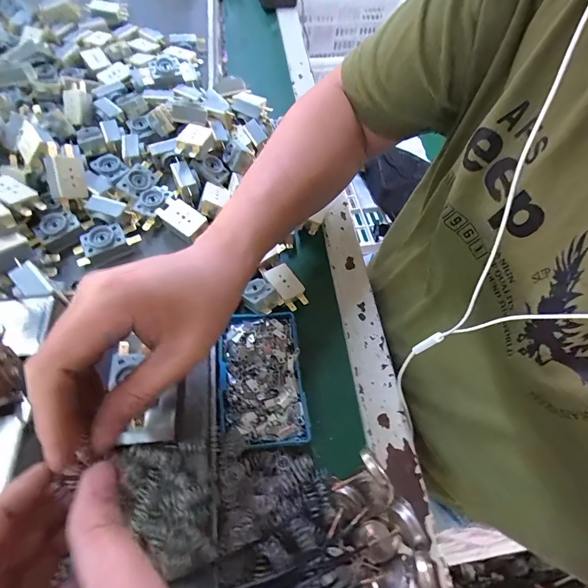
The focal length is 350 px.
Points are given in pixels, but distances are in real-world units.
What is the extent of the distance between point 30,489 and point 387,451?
24.9 cm

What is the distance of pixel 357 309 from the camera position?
358mm

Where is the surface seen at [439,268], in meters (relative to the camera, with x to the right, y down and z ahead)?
(0.124, -0.022, 0.296)

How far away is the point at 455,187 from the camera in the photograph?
10.06 inches

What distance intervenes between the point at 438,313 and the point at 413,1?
0.240 meters

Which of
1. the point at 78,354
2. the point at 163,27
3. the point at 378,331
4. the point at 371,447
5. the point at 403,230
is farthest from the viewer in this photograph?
the point at 163,27

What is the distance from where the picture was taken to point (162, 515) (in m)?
0.229

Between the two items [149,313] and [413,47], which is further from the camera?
[413,47]

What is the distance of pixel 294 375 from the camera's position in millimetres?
301

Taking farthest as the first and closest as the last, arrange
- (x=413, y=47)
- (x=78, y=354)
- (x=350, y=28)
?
(x=350, y=28), (x=413, y=47), (x=78, y=354)

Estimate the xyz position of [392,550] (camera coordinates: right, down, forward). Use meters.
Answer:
(0.066, 0.172, 0.236)

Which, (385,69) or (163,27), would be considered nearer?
(385,69)

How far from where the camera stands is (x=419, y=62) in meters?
0.250

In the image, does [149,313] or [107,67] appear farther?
[107,67]

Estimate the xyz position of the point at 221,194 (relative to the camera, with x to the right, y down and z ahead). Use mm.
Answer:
(-75, -103, 355)

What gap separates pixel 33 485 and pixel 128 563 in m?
0.051

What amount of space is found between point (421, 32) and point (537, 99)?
9.6cm

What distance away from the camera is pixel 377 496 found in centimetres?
24.8

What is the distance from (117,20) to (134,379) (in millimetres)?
583

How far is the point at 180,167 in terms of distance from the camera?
1.173 ft

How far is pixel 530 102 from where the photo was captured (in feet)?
0.672

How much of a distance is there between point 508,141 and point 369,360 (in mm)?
207

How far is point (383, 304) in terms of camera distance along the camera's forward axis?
1.214 feet
